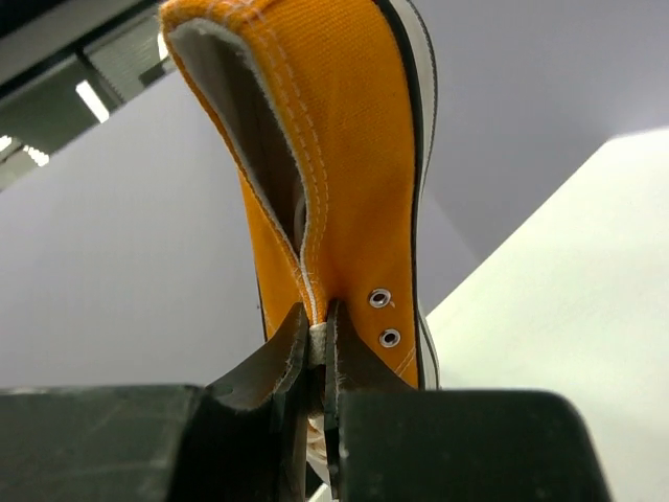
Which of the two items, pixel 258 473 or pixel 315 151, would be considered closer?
pixel 258 473

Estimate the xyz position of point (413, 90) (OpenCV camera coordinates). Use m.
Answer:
(0.020, -0.042, 0.105)

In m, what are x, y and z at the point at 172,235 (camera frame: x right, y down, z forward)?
(-0.269, -0.030, 0.677)

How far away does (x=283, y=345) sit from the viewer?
0.098 meters

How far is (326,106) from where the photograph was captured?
99 millimetres

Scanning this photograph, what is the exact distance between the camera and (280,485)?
0.065 meters

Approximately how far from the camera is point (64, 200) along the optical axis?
2.063ft

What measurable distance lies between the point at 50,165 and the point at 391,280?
0.682 m

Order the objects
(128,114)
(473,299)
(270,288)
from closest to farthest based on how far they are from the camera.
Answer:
1. (270,288)
2. (473,299)
3. (128,114)

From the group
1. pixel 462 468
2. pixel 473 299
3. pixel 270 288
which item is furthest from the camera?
pixel 473 299

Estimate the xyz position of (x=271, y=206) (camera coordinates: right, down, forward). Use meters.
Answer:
(-0.019, -0.014, 0.121)

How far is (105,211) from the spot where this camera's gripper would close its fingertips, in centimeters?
61.9

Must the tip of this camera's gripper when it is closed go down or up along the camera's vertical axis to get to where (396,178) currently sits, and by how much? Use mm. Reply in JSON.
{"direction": "up", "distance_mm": 40}

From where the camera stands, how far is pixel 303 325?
11.3cm

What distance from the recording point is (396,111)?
0.349 ft

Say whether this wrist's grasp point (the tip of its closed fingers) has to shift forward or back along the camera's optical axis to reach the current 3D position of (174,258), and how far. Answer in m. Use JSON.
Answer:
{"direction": "forward", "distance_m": 0.531}

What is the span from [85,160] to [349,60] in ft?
2.211

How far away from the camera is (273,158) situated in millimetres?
116

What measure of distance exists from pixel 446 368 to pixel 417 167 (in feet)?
0.876

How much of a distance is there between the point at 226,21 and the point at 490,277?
0.385 m

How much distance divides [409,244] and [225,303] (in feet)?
2.054

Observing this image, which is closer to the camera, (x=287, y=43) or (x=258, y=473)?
(x=258, y=473)

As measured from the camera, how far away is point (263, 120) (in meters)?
0.111

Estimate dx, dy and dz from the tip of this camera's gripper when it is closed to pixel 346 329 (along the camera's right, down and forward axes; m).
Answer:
(0.008, 0.001, -0.040)

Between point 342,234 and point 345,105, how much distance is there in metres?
0.037

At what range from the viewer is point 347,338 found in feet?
0.334

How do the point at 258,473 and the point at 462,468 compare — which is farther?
the point at 258,473
